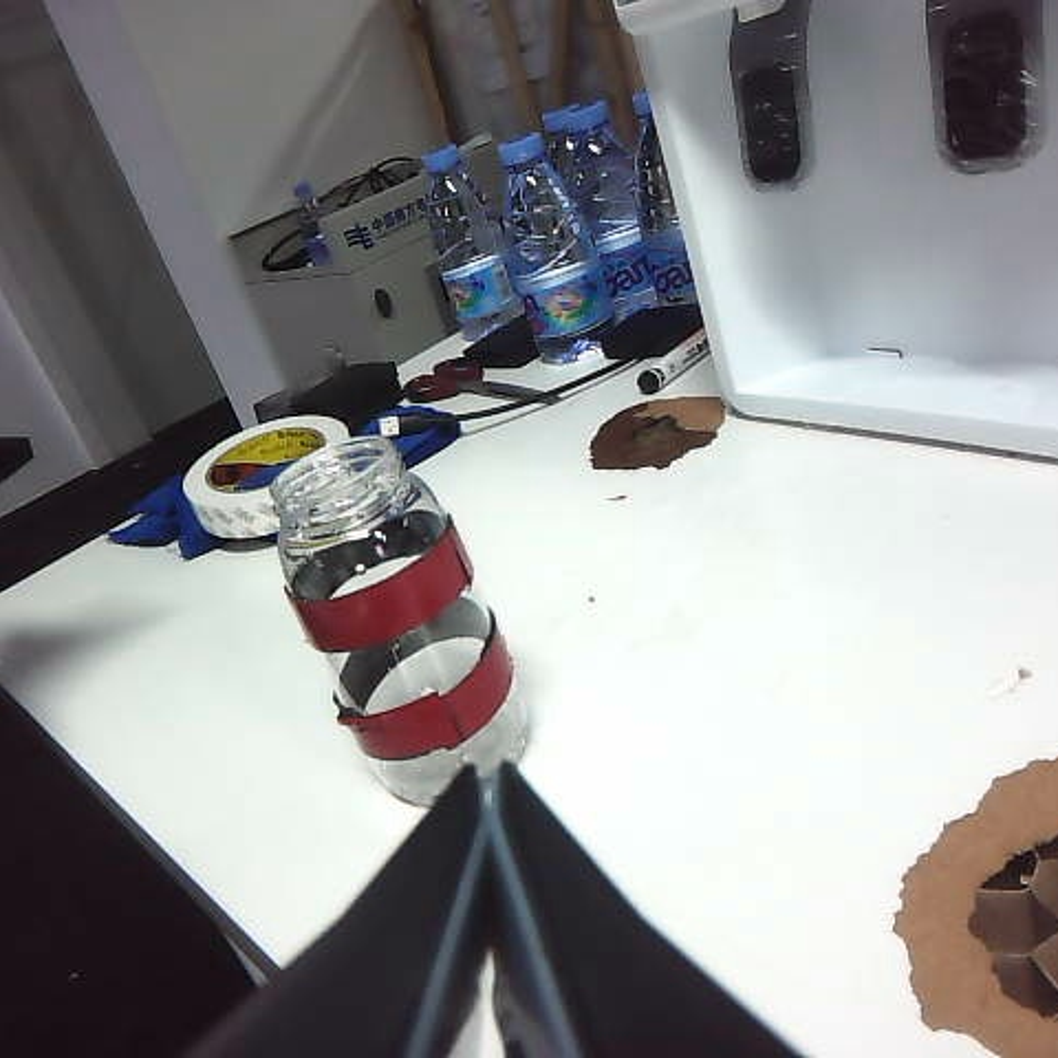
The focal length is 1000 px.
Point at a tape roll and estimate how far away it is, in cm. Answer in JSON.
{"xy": [232, 508], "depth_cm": 63.2}
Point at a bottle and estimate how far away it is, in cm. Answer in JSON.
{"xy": [552, 258], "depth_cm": 73.4}
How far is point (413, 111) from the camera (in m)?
2.404
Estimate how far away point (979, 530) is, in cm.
39.7
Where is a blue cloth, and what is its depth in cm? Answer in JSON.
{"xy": [164, 519], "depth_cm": 73.1}
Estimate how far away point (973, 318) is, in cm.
46.7
